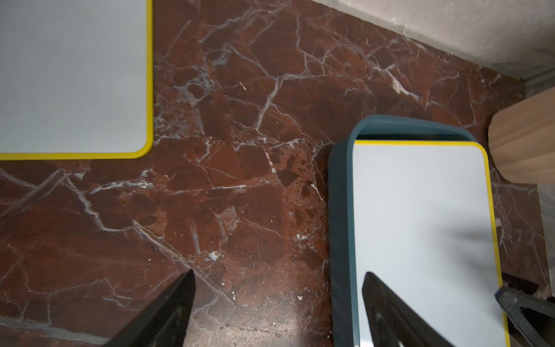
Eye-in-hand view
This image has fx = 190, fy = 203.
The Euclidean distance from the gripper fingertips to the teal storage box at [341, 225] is 149 millimeters.
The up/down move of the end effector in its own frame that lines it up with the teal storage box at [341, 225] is 65 millimeters down.
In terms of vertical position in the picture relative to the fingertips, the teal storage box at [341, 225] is further up.
